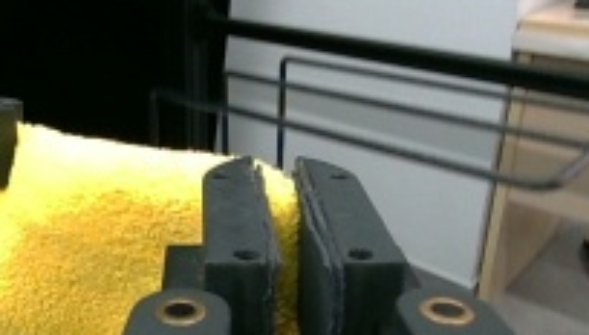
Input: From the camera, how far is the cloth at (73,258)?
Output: 5.9in or so.
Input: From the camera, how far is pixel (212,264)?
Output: 3.0in or so.
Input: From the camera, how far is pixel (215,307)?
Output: 2.8in or so.
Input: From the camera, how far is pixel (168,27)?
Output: 61.0in or so.
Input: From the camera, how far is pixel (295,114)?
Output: 71.2in or so.
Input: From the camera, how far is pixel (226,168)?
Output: 4.7in or so.
